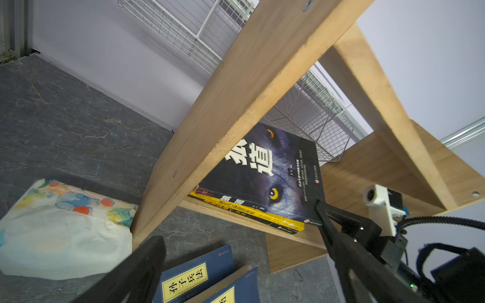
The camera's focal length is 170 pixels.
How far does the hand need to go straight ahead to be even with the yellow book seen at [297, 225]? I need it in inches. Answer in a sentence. The approach depth from the fingertips to the yellow book seen at [297, 225] is about 5.4 inches.
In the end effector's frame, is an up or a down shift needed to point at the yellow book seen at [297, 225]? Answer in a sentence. In the gripper's own frame, the vertical direction toward the yellow book seen at [297, 225] is down.
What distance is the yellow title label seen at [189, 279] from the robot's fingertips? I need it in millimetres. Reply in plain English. Straight-line range from the fingertips to the yellow title label seen at [189, 279]: 326 millimetres.
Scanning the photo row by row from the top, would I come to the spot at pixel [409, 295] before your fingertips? No.
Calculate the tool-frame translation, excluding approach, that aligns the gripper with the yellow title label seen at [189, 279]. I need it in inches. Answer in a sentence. The in-plane displacement from the gripper axis to the yellow title label seen at [189, 279] amounts to 4.2 inches to the left and 10.9 inches down.
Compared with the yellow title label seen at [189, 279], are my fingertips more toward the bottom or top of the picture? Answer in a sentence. The fingertips are nearer the top of the picture than the yellow title label seen at [189, 279].
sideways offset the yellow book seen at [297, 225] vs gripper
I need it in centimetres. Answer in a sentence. Taken left-right from the claw, the yellow book seen at [297, 225] is located 8.8 centimetres to the right.
